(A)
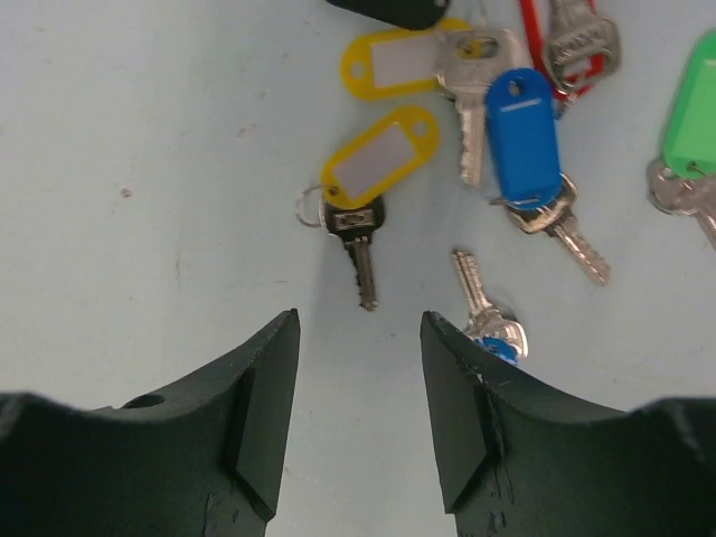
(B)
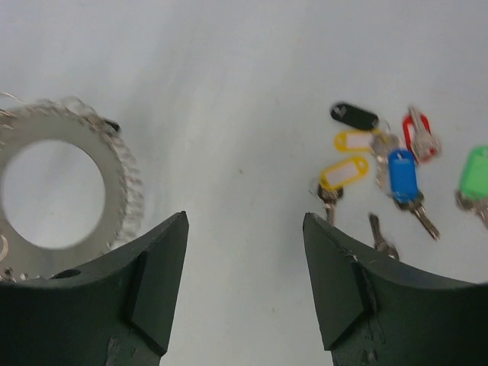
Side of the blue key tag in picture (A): right.
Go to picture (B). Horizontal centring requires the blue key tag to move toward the left.
